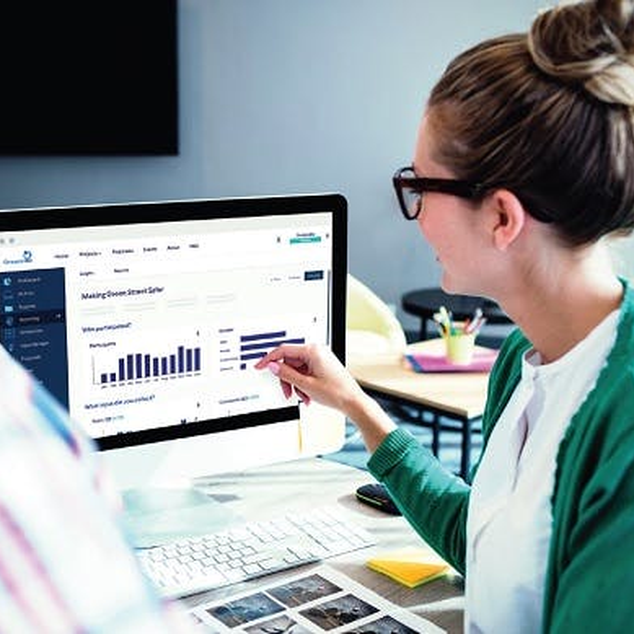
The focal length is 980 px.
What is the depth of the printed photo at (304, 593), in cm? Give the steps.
Edge pixels: (268, 592), (341, 589)
True span ~ 9.4 cm
Apparent span = sqrt((341 - 268)**2 + (592 - 589)**2) = 73 px
Distance from the camera = focal length * true span / apparent span = 980 * 9.4 / 73 = 126.2 cm
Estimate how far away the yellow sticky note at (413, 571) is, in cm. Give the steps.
Edge pixels: (376, 572), (448, 565)
True span ~ 9.7 cm
Apparent span = sqrt((448 - 376)**2 + (572 - 565)**2) = 72 px
Distance from the camera = focal length * true span / apparent span = 980 * 9.7 / 72 = 132.0 cm
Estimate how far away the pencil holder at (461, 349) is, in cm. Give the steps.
Edge pixels: (461, 333), (461, 365)
True span ~ 9.2 cm
Apparent span = 365 - 333 = 32 px
Distance from the camera = focal length * true span / apparent span = 980 * 9.2 / 32 = 281.8 cm
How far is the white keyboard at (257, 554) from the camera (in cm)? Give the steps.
Edge pixels: (148, 578), (361, 524)
True span ~ 30.3 cm
Apparent span = sqrt((361 - 148)**2 + (578 - 524)**2) = 220 px
Distance from the camera = focal length * true span / apparent span = 980 * 30.3 / 220 = 135.0 cm
